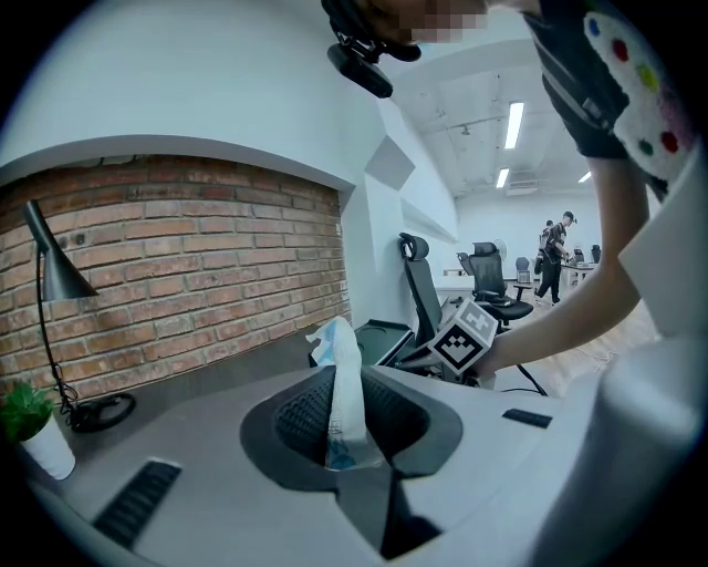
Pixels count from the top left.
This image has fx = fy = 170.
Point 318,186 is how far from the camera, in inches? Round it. 30
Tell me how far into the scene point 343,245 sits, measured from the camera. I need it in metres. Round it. 0.92
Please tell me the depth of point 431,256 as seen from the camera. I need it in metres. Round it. 2.54
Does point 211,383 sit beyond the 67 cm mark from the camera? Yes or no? No
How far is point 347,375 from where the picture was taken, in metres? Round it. 0.10
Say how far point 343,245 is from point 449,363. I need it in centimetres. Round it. 81
